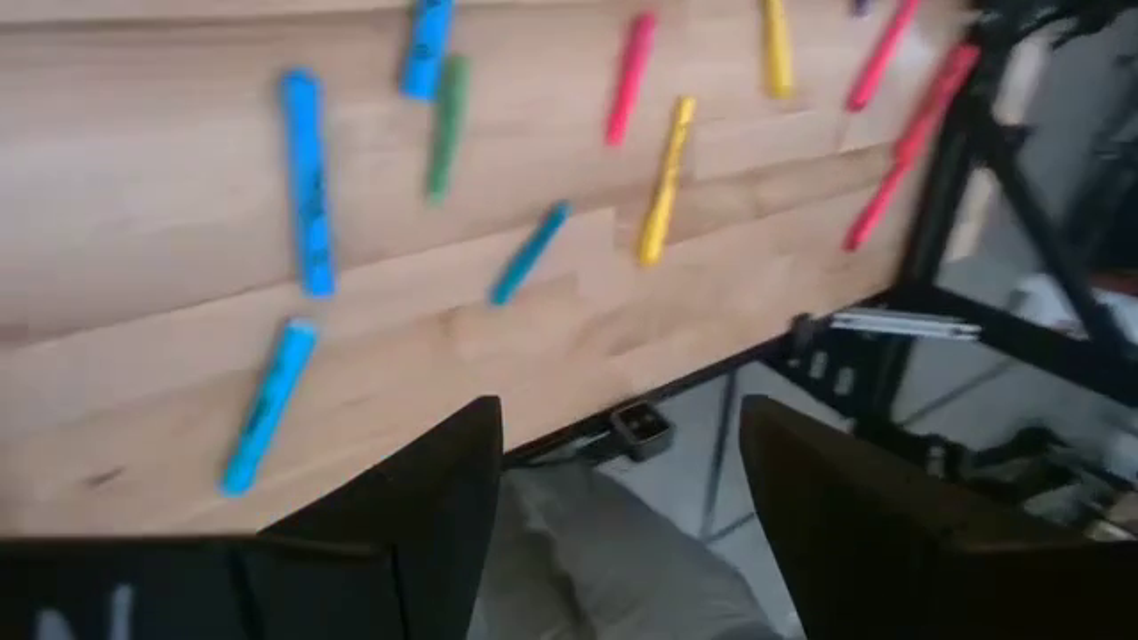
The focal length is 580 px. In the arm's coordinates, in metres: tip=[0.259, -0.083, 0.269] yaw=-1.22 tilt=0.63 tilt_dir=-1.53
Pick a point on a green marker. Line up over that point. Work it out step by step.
Green marker: at (456, 73)
Where the gripper would land: (301, 148)
Error right in the picture ≈ 0.093 m
Error up in the picture ≈ 0.029 m
Picture right, in the arm's axes = (cos(yaw), sin(yaw)) = (cos(-1.22), sin(-1.22)) = (0.344, -0.939)
Picture up, in the arm's axes = (-sin(yaw), cos(yaw)) = (0.939, 0.344)
Move = error right × picture right + error up × picture up = 0.093 × (0.344, -0.939) + 0.029 × (0.939, 0.344) = (0.059, -0.077) m
New position = tip + move = (0.259, -0.083) + (0.059, -0.077) = (0.318, -0.160) m
Length of the move = √(0.059² + (-0.077)²) = 0.097 m
Lined up before the move (within 0.02 m)? 0.097 ≥ 0.02, so no
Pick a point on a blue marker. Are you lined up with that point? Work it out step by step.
Blue marker: at (297, 338)
Where the gripper would land: (301, 148)
Error right in the picture ≈ -0.028 m
Error up in the picture ≈ -0.108 m
Picture right, in the arm's axes = (cos(yaw), sin(yaw)) = (cos(-1.22), sin(-1.22)) = (0.344, -0.939)
Picture up, in the arm's axes = (-sin(yaw), cos(yaw)) = (0.939, 0.344)
Move = error right × picture right + error up × picture up = -0.028 × (0.344, -0.939) + (-0.108) × (0.939, 0.344) = (-0.111, -0.011) m
New position = tip + move = (0.259, -0.083) + (-0.111, -0.011) = (0.148, -0.094) m
Length of the move = √((-0.111)² + (-0.011)²) = 0.112 m
Lined up (within 0.02 m)? 0.112 ≥ 0.02, so no
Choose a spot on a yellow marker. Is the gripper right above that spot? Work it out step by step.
Yellow marker: at (653, 237)
Where the gripper would land: (301, 148)
Error right in the picture ≈ 0.243 m
Error up in the picture ≈ -0.103 m
Picture right, in the arm's axes = (cos(yaw), sin(yaw)) = (cos(-1.22), sin(-1.22)) = (0.344, -0.939)
Picture up, in the arm's axes = (-sin(yaw), cos(yaw)) = (0.939, 0.344)
Move = error right × picture right + error up × picture up = 0.243 × (0.344, -0.939) + (-0.103) × (0.939, 0.344) = (-0.013, -0.264) m
New position = tip + move = (0.259, -0.083) + (-0.013, -0.264) = (0.246, -0.347) m
Length of the move = √((-0.013)² + (-0.264)²) = 0.264 m
Lined up (within 0.02 m)? 0.264 ≥ 0.02, so no
